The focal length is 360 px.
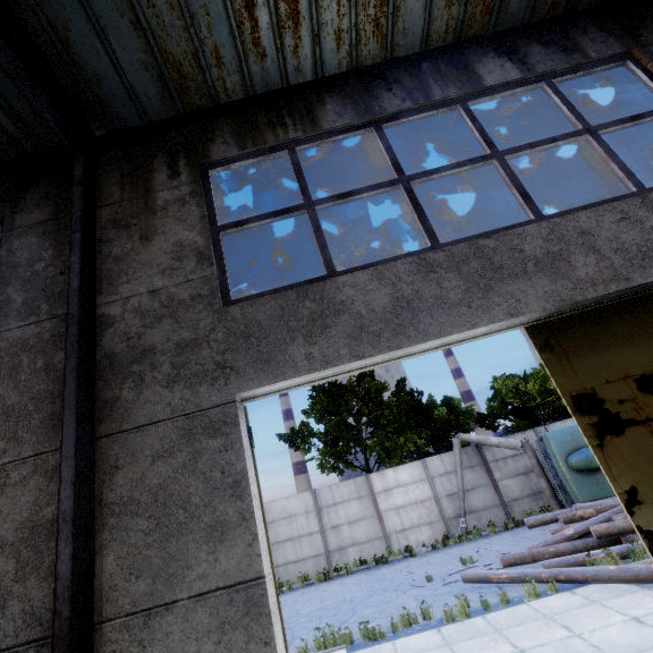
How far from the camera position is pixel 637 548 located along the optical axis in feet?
28.1

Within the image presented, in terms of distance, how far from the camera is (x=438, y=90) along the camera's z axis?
468 centimetres

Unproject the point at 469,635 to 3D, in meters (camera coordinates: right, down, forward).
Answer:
(2.81, 6.11, 7.13)

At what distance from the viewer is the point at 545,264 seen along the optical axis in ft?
11.5

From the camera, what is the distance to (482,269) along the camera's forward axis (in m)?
3.53

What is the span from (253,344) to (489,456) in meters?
18.4

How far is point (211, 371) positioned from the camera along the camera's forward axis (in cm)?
326

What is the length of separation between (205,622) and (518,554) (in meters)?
11.4

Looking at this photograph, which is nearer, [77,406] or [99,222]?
[77,406]

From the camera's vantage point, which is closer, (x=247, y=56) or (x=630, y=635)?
(x=247, y=56)

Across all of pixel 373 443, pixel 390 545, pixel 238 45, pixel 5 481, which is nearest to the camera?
pixel 5 481

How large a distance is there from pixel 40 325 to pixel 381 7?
5335mm

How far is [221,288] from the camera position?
146 inches

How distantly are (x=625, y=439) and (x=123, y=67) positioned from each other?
6385 millimetres

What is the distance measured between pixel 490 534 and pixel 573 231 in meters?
16.5

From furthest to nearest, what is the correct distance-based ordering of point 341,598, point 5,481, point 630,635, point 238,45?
point 341,598, point 630,635, point 238,45, point 5,481

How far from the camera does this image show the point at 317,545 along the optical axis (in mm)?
17108

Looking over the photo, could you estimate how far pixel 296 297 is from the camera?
11.6 ft

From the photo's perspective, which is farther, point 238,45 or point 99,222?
point 238,45

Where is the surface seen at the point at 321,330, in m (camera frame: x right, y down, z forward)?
(-0.06, 0.04, 3.36)

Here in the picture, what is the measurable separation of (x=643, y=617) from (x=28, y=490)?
917 cm

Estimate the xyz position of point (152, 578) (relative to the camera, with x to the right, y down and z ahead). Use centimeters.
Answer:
(-129, 187, 258)

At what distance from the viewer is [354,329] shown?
11.0ft
